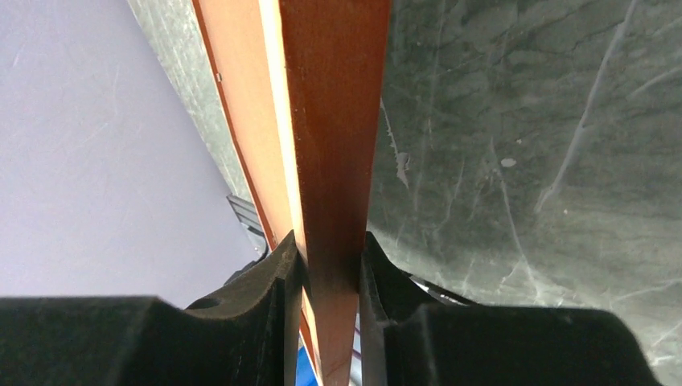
Which one is more distant from the lens: the spot at pixel [470, 189] or the spot at pixel [195, 162]? the spot at pixel [195, 162]
Which one is more distant from the lens: the spot at pixel [76, 98] or the spot at pixel [660, 220]? the spot at pixel [76, 98]
Which one is more distant from the lens: the spot at pixel [580, 236] or the spot at pixel [82, 278]? the spot at pixel [82, 278]
What's the camera depth reading for the spot at pixel [620, 254]? 6.7 inches
Determine the distance from the spot at pixel [660, 220] to the spot at pixel [620, 254]. 1.1 inches
